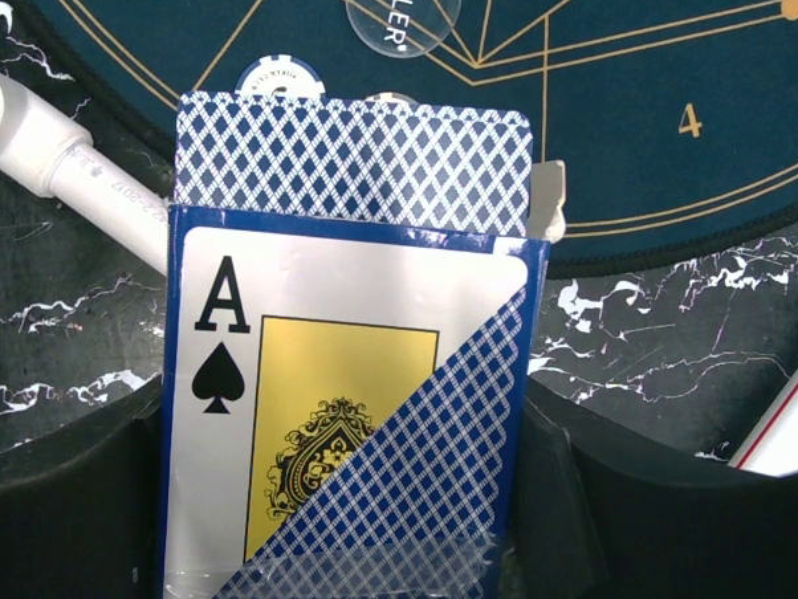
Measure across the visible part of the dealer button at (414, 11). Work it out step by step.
Physical size ~ 5.0 cm
Edge pixels: (346, 11), (459, 11)
Apparent size = 459 - 346 = 113 px
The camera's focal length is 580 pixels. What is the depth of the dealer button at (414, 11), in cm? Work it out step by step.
Distance = focal length * physical size / apparent size = 580 * 5.0 / 113 = 25.7 cm
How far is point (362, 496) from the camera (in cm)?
10.2
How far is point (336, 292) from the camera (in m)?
0.100
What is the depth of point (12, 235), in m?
0.254
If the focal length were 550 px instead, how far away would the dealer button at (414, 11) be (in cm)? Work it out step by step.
Distance = focal length * physical size / apparent size = 550 * 5.0 / 113 = 24.3 cm
